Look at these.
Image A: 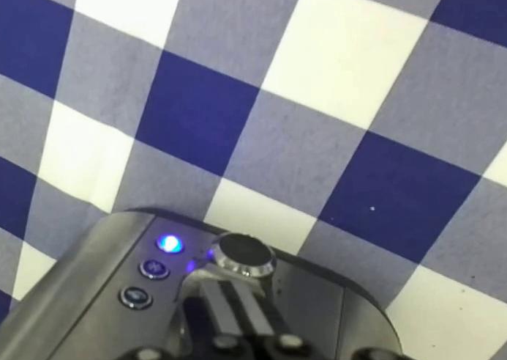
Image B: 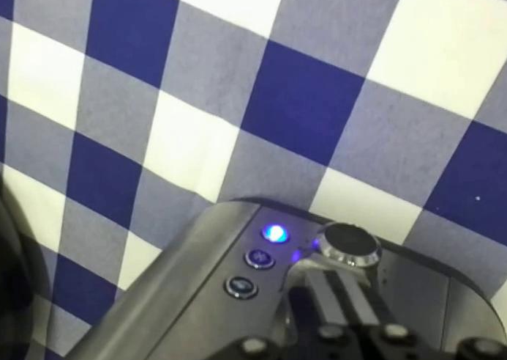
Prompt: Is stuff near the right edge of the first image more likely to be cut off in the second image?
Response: Yes

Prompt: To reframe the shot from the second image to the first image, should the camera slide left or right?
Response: Right

